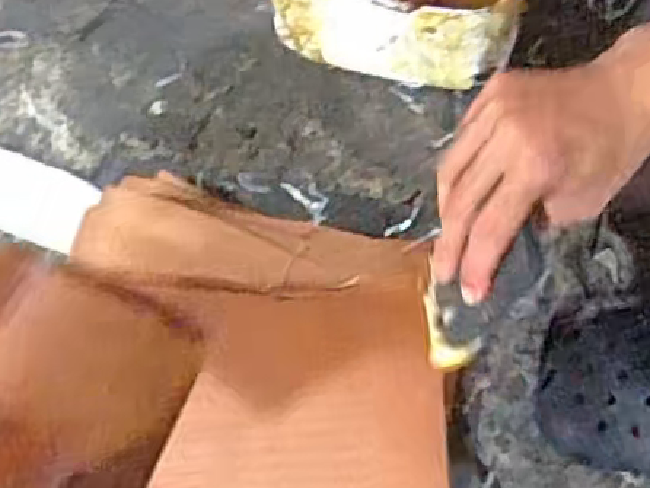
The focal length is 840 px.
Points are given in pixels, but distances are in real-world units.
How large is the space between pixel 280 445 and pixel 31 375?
0.19 m

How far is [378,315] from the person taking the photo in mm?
561

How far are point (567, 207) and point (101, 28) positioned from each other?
0.46 m

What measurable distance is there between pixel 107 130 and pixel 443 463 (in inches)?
14.72

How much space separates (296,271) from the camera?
0.57 m

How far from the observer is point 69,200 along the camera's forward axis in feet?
2.19

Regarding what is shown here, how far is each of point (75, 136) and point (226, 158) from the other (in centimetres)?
12.9

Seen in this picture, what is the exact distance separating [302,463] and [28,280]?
216 mm

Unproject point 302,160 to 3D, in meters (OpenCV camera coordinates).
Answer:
(-0.018, -0.069, 0.675)

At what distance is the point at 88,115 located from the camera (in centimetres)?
70.3

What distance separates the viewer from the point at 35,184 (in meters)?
0.68

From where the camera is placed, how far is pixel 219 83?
69.8cm

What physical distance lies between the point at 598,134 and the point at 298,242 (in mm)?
236

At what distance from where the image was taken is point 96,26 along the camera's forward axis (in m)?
0.73

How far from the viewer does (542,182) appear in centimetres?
42.4

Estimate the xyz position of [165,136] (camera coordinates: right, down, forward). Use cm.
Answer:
(-13.0, -9.1, 68.9)

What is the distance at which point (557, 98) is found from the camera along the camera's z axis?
17.48 inches

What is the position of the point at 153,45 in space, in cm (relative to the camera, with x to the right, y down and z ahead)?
(-14.7, -17.3, 71.5)
